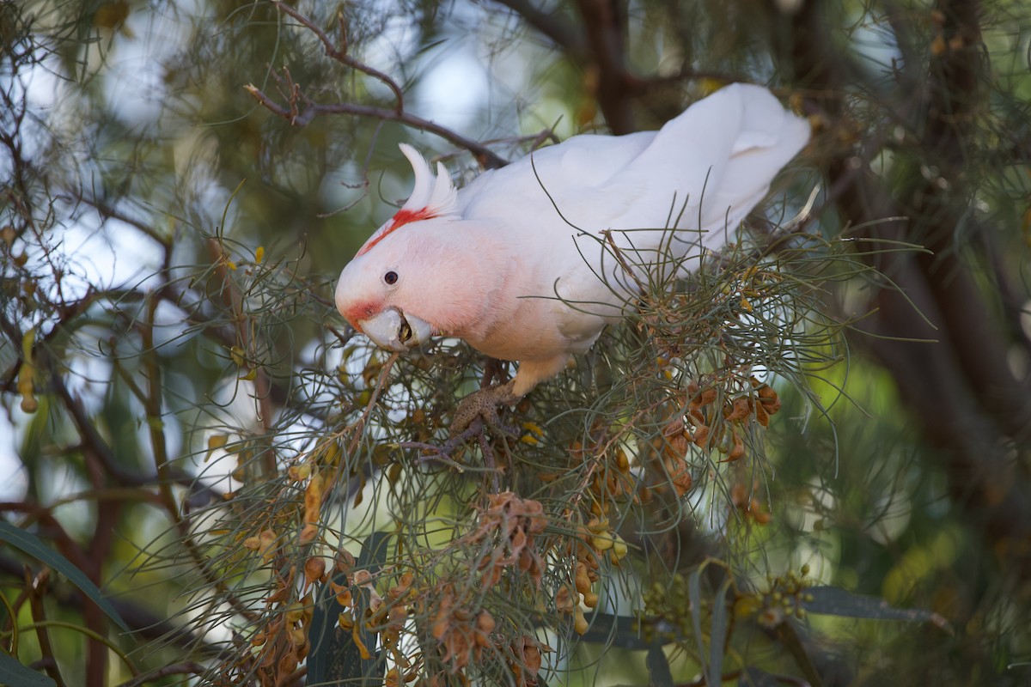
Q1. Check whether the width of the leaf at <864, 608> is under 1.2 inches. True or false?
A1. true

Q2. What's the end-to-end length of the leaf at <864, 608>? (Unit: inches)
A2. about 3.9 inches

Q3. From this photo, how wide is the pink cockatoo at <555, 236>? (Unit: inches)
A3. about 4.9 inches

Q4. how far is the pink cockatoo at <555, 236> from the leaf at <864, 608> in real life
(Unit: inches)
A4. about 12.4 inches

